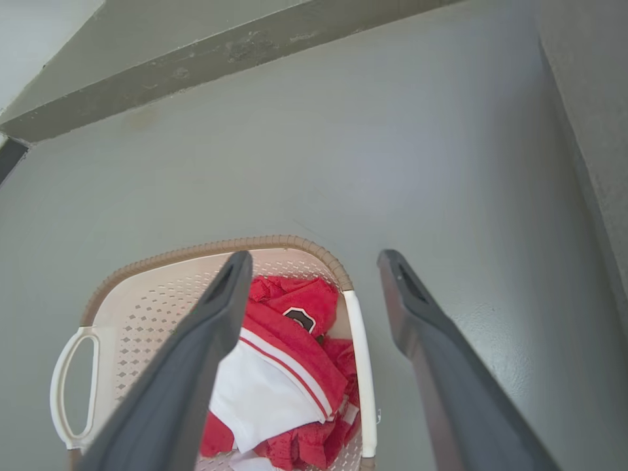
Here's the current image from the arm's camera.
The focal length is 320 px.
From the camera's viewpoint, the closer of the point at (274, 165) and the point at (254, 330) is the point at (254, 330).
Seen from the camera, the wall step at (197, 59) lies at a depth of 20.7 inches.
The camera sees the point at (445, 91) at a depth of 16.9 inches.
